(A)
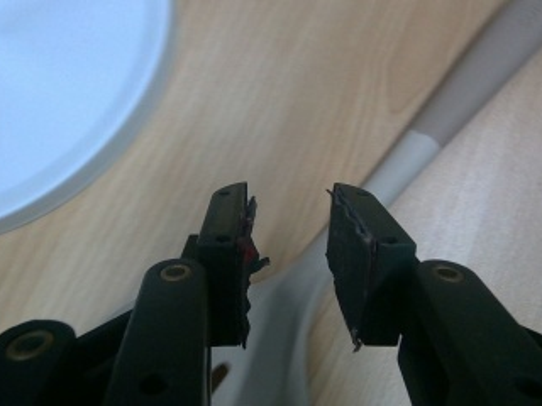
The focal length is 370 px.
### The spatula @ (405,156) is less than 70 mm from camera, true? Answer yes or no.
No

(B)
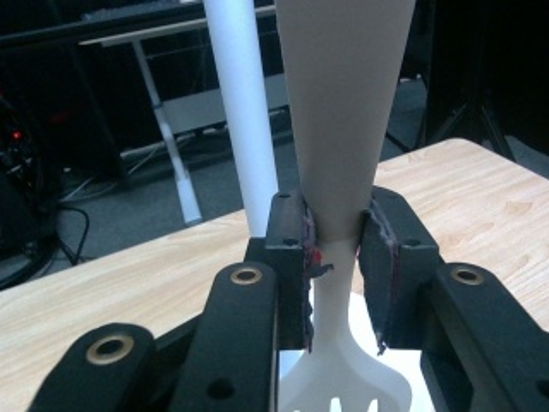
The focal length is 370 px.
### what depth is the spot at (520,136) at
1369 mm

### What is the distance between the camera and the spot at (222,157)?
1841 mm

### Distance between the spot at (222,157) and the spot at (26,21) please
883 mm

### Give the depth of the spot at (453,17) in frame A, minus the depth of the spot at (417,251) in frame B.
99 mm

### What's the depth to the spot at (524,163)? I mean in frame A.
151 mm

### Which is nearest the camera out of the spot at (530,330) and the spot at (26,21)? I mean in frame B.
The spot at (530,330)

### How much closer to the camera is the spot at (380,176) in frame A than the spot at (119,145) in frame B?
1752 mm

